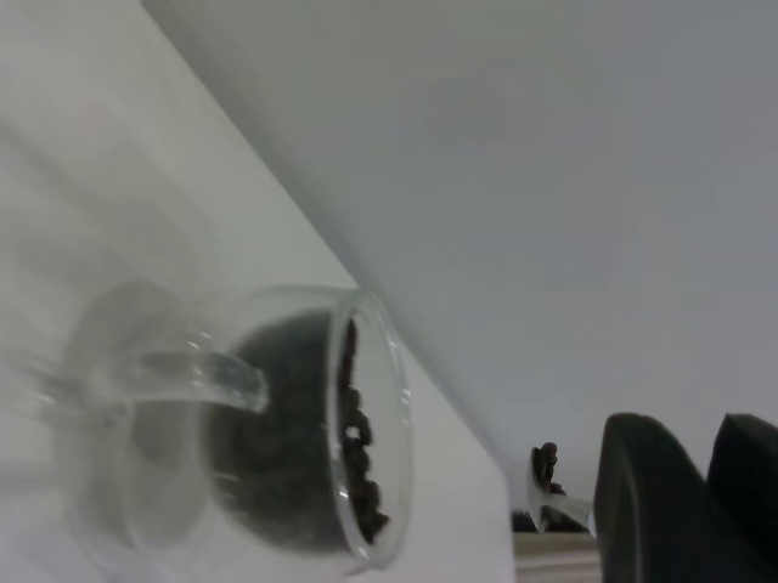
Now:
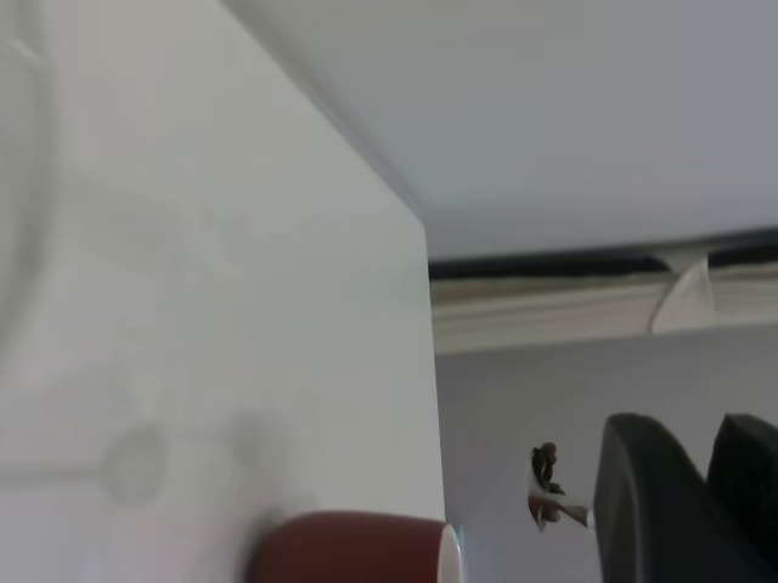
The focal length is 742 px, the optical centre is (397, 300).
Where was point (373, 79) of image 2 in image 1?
[480, 373]
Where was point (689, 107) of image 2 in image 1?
[727, 397]
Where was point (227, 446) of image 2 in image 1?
out of view
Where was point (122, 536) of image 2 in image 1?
out of view
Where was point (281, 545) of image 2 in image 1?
out of view
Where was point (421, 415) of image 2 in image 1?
out of view
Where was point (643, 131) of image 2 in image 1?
[693, 413]
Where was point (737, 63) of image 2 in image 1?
[758, 368]
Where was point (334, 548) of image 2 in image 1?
out of view
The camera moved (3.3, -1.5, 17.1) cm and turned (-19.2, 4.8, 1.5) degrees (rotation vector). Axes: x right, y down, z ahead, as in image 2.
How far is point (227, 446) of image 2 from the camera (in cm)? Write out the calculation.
In image 1: out of view, so can't triangulate
Depth ~ 32.8 cm
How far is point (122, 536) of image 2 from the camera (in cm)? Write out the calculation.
In image 1: out of view, so can't triangulate
Depth ~ 24.6 cm
